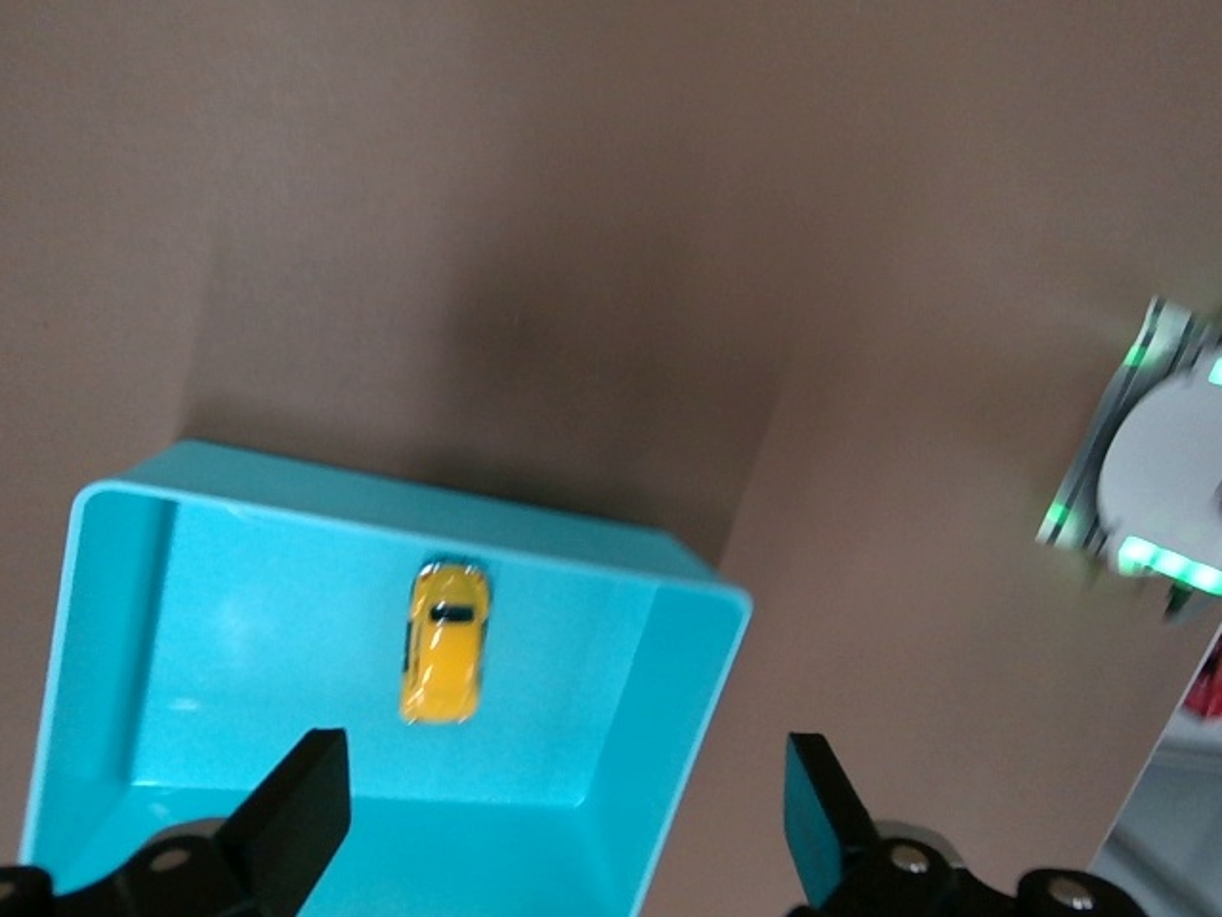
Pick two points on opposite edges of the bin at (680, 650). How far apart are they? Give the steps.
Real size ≈ 32.2 cm
Edges: (52, 654), (696, 751)
Apparent size = √((696 - 52)² + (751 - 654)²) = 651 px
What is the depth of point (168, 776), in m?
0.444
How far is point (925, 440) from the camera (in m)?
0.526
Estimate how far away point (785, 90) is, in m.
0.425
